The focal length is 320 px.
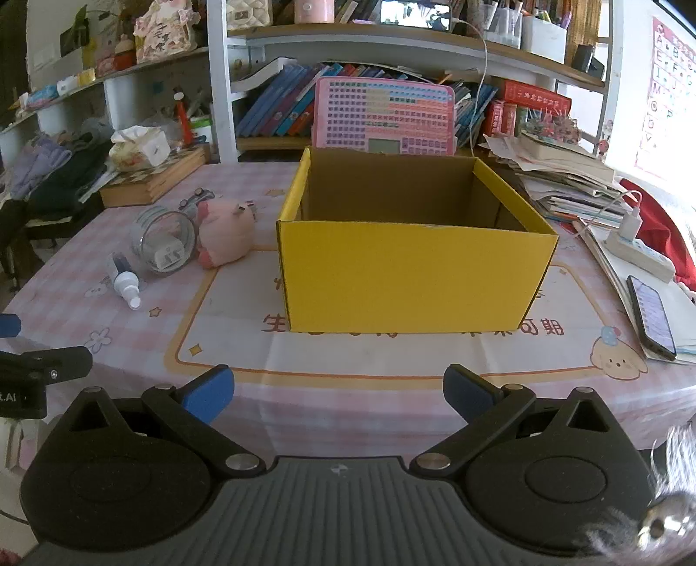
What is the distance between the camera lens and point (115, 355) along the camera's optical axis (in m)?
0.27

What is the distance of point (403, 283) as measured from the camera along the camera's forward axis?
25.7cm

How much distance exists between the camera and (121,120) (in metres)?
0.74

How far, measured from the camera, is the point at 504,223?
0.33 metres

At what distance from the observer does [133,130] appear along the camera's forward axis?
560 mm

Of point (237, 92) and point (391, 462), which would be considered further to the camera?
point (237, 92)

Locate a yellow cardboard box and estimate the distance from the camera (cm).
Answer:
(413, 278), 25.5 cm

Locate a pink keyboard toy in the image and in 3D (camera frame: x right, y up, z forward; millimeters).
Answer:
[383,120], at (101, 375, 640)

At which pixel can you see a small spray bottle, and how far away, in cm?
(123, 278), 32.1 cm

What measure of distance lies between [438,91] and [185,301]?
66.9cm

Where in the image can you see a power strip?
(639, 248)

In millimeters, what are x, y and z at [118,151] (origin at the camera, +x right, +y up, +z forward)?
(-475, 302, 539)

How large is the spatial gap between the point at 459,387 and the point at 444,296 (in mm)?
164

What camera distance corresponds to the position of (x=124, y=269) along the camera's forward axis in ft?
1.09

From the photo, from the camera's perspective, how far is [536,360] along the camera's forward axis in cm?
27.5

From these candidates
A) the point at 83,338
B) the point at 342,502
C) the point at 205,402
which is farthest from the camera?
the point at 83,338

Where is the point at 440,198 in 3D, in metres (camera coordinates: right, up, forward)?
(0.141, 0.126, 0.416)

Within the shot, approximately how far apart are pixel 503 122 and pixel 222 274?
0.77m

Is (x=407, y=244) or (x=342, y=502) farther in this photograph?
(x=407, y=244)

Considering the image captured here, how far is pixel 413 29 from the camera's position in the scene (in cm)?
50.3

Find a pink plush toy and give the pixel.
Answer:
(226,231)

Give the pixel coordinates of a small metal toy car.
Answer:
(196, 197)

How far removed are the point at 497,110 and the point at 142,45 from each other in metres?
0.90
